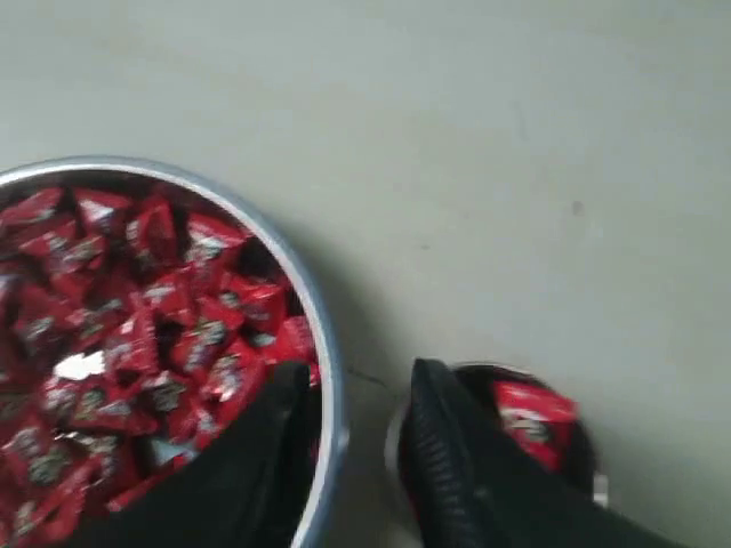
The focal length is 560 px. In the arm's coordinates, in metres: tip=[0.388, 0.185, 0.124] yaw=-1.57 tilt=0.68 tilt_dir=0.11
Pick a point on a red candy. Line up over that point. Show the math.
Red candy: at (539, 417)
Going straight down, the gripper lands at: (382, 419)
Gap right in the picture ≈ 0.053 m
Gap up in the picture ≈ 0.000 m
Picture right, in the arm's axes = (cos(yaw), sin(yaw)) = (cos(-1.57), sin(-1.57)) = (0.001, -1.000)
Picture up, in the arm's axes = (-sin(yaw), cos(yaw)) = (1.000, 0.001)
Move = gap right × picture right + gap up × picture up = 0.053 × (0.001, -1.000) + 0.000 × (1.000, 0.001) = (0.000, -0.053) m
Goal = tip + move = (0.388, 0.185) + (0.000, -0.053) = (0.388, 0.132) m
Distance to move = √(0.000² + (-0.053)²) = 0.053 m
Already lined up (within 0.02 m)? 0.053 ≥ 0.02, so no
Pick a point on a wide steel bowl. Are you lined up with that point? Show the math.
Wide steel bowl: at (112, 171)
Going straight down, the gripper lands at: (382, 419)
Gap right in the picture ≈ -0.128 m
Gap up in the picture ≈ 0.112 m
Picture right, in the arm's axes = (cos(yaw), sin(yaw)) = (cos(-1.57), sin(-1.57)) = (0.001, -1.000)
Picture up, in the arm's axes = (-sin(yaw), cos(yaw)) = (1.000, 0.001)
Move = gap right × picture right + gap up × picture up = -0.128 × (0.001, -1.000) + 0.112 × (1.000, 0.001) = (0.112, 0.128) m
Goal = tip + move = (0.388, 0.185) + (0.112, 0.128) = (0.500, 0.313) m
Distance to move = √(0.112² + 0.128²) = 0.170 m
Lined up (within 0.02 m)? 0.170 ≥ 0.02, so no
